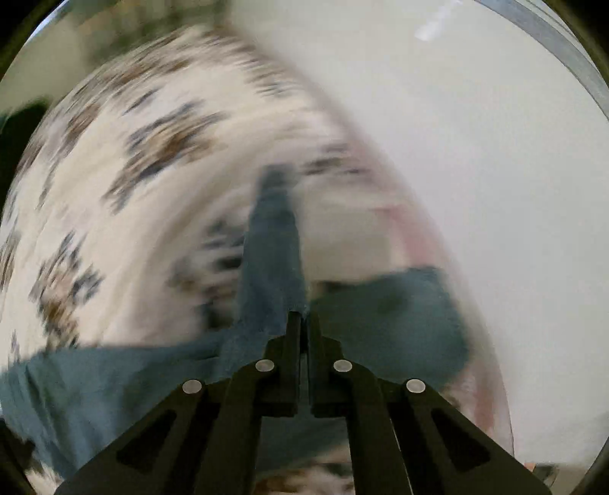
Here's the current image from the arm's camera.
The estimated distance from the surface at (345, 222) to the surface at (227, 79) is 45cm.
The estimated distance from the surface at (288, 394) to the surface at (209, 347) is 20cm.
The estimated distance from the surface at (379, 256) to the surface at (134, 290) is 33cm.
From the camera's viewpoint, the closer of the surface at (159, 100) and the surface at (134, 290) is the surface at (134, 290).
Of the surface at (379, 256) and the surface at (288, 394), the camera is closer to the surface at (288, 394).
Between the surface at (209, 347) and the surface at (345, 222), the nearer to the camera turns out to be the surface at (209, 347).
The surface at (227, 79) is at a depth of 41cm.
